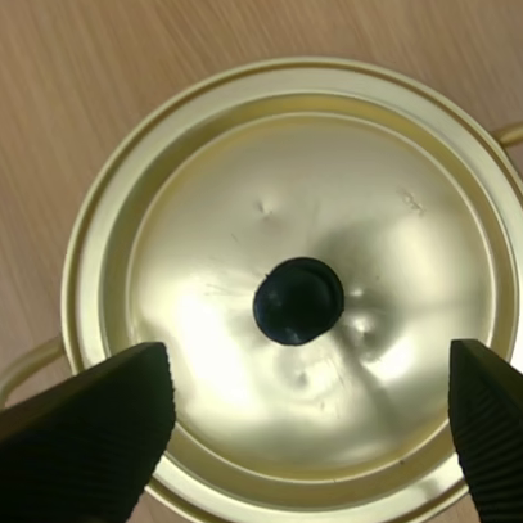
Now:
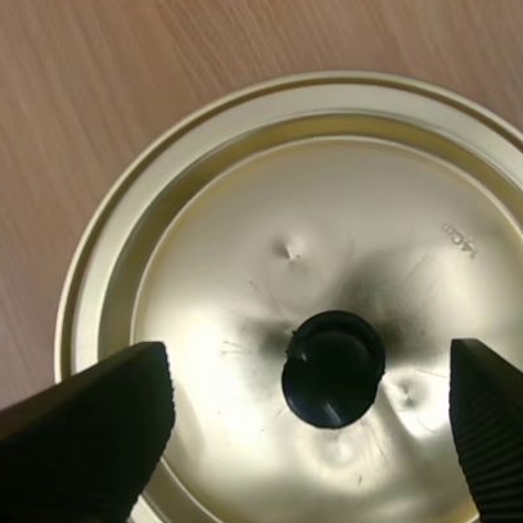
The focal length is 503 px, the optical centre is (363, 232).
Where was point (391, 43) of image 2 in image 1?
[362, 41]
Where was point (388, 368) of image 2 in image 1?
[347, 306]
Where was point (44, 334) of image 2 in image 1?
[47, 299]
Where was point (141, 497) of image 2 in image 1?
hidden
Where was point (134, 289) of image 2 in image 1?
[131, 244]
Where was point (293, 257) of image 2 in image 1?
[267, 212]
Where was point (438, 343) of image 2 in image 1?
[392, 290]
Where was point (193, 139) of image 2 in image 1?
[184, 114]
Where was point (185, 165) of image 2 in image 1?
[177, 136]
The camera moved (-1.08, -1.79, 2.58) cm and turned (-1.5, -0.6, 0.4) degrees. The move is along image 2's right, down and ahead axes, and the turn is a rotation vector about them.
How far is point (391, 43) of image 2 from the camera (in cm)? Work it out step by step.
Match in image 1: (362, 41)
Lens distortion: small
With the camera's turn undone = (362, 41) rotated by (1.5, 0.6, -0.4) degrees = (366, 26)
Shift in x = 366 - 391 = -25 px
Pixels from centre = 366 - 363 = 3 px
Depth = (focal length · move right - pixels from centre · move ahead) / shift = (503 · (-1.08) - 3 · 2.58) / (-25) = (-543.24 - 7.74) / (-25) = -550.98 / (-25) = 22.0 cm
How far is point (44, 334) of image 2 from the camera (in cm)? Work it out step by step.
Match in image 1: (47, 299)
Lens distortion: too large to triangulate
Estimated depth ≈ 22.1 cm
